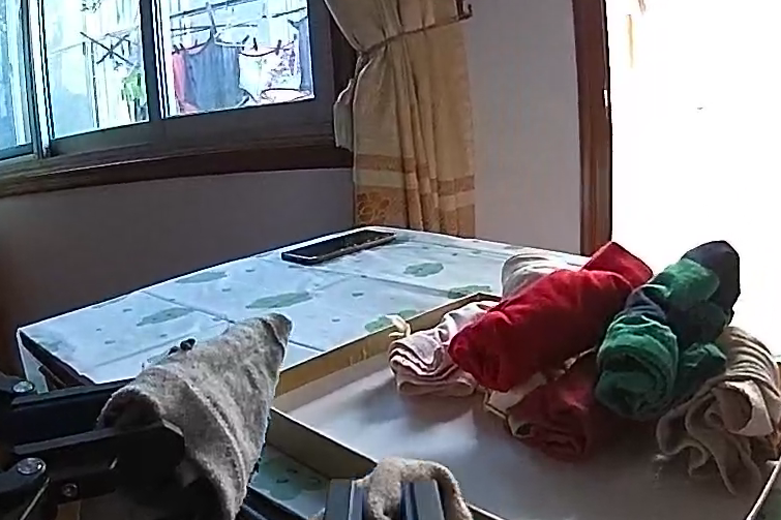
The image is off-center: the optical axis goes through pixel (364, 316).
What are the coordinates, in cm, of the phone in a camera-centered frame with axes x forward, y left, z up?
89.2, 7.4, 11.8
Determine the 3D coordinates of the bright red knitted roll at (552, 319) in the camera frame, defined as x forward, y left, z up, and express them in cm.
37.7, -10.6, 0.9
